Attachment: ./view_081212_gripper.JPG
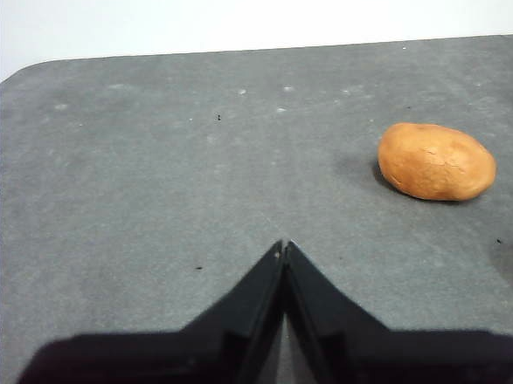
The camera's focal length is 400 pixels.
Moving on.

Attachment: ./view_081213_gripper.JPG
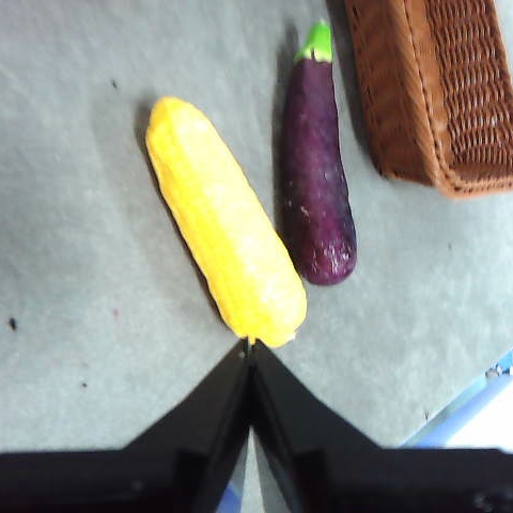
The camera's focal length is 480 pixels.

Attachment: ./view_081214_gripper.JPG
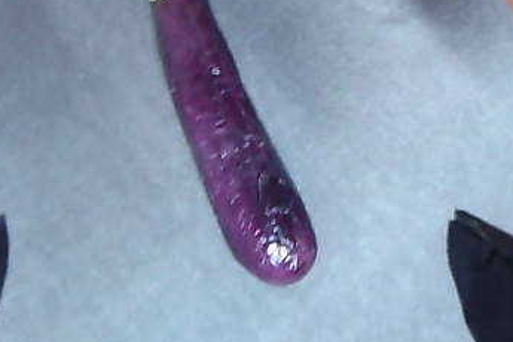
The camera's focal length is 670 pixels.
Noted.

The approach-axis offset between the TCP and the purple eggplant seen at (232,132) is 17 centimeters.
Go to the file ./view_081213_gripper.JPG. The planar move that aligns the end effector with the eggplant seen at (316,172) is 4 centimeters to the right and 2 centimeters up.
